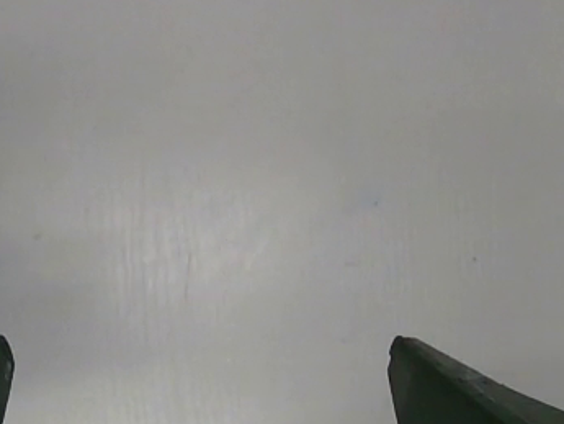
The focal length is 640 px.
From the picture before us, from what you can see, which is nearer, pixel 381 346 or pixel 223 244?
pixel 223 244

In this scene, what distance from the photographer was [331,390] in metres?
0.359

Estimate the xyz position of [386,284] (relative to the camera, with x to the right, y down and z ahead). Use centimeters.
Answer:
(5.9, 4.2, 37.4)

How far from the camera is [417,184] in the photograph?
0.383 m

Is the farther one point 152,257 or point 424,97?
point 424,97

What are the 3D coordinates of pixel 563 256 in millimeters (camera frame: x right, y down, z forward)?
(178, 29, 431)

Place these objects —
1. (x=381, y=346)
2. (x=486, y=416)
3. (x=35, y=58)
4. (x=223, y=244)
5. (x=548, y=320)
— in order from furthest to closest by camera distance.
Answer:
(x=548, y=320), (x=381, y=346), (x=223, y=244), (x=35, y=58), (x=486, y=416)

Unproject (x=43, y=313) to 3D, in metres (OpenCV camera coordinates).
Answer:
(-0.114, 0.048, 0.292)

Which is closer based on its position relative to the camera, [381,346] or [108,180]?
[108,180]

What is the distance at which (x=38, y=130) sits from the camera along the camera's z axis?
292 millimetres

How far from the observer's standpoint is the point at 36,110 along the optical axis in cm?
29.2

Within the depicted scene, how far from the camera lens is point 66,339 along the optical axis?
0.297 meters

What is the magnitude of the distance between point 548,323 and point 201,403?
235 millimetres

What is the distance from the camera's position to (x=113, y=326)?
30.7 centimetres

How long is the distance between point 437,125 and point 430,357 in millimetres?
278

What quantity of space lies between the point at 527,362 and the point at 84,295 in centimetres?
28.3

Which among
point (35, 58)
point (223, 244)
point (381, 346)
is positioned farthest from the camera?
point (381, 346)

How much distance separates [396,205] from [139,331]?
162 millimetres

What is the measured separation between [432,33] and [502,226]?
12.3 centimetres

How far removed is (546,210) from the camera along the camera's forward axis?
0.424 metres

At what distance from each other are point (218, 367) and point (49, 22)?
0.617 feet

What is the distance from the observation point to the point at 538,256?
42.2 cm

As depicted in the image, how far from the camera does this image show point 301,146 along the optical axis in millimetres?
351
